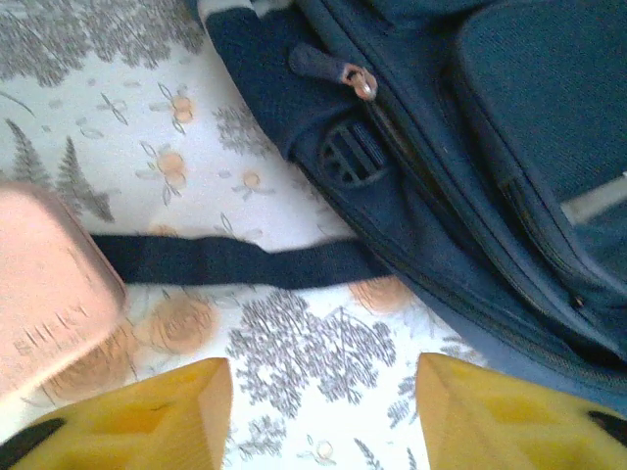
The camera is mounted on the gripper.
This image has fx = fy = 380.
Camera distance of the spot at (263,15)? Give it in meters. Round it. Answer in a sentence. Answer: The estimated depth of the spot at (263,15) from the camera is 0.19 meters.
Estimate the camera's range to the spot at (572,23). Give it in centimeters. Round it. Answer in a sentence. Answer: The range from the camera to the spot at (572,23) is 20 centimeters.
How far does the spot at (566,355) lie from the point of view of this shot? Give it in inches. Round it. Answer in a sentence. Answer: Looking through the camera, the spot at (566,355) is about 6 inches away.
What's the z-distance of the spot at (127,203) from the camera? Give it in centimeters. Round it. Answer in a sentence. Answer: The estimated depth of the spot at (127,203) from the camera is 19 centimeters.
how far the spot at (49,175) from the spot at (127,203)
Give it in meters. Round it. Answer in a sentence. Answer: The spot at (49,175) and the spot at (127,203) are 0.04 meters apart.
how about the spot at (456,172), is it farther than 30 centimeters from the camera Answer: nope
